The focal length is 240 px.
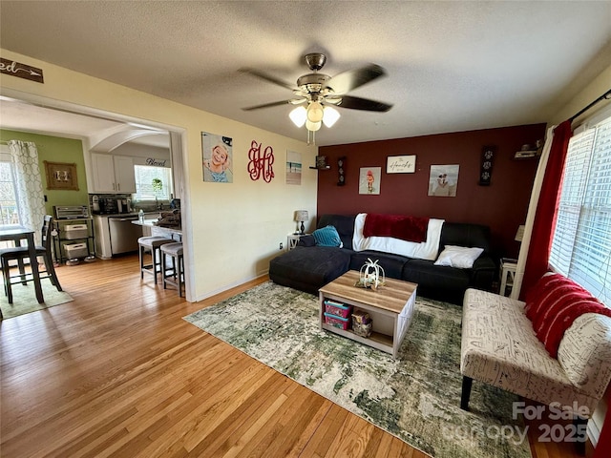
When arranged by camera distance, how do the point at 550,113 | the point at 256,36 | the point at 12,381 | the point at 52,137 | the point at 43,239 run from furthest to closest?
the point at 52,137
the point at 43,239
the point at 550,113
the point at 12,381
the point at 256,36

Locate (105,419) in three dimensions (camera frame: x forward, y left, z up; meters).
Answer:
(1.50, 1.24, -1.18)

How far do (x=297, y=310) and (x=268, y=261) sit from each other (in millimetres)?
1535

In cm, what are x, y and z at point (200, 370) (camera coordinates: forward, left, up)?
(192, 83, -112)

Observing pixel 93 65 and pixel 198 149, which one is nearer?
pixel 93 65

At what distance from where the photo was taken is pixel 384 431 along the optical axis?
144 centimetres

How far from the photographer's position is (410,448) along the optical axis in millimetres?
1345

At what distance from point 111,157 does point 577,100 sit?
709cm

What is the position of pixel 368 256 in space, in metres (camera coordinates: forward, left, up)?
(3.69, -0.97, -0.41)

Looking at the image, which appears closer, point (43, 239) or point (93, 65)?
point (93, 65)

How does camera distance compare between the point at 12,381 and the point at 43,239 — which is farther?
the point at 43,239

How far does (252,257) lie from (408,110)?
2.92m

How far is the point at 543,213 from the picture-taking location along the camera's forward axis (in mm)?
2289

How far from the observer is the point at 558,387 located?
131cm

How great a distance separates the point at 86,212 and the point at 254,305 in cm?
436

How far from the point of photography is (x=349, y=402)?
1.64 m

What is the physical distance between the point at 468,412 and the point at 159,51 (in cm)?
314

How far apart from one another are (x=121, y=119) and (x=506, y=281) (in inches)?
183

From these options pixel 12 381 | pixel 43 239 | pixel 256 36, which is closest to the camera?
pixel 256 36

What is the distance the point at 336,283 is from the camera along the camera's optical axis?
99.7 inches

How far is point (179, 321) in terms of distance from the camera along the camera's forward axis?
2615 mm

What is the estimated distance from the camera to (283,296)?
3.21m

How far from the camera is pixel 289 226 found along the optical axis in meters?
4.64
